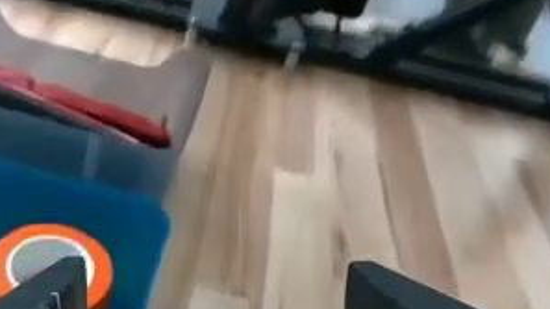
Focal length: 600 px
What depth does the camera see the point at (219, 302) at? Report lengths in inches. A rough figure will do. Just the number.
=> 14
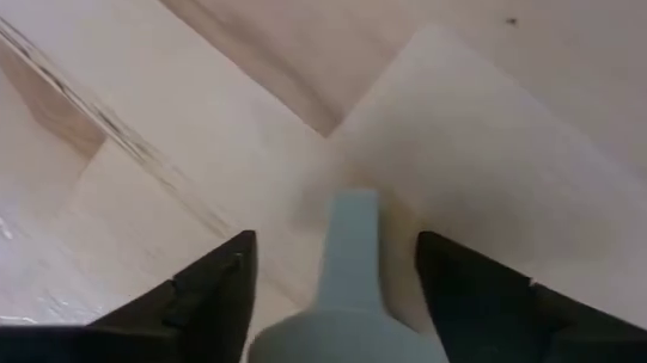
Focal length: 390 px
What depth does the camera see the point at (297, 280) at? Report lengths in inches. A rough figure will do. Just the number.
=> 4
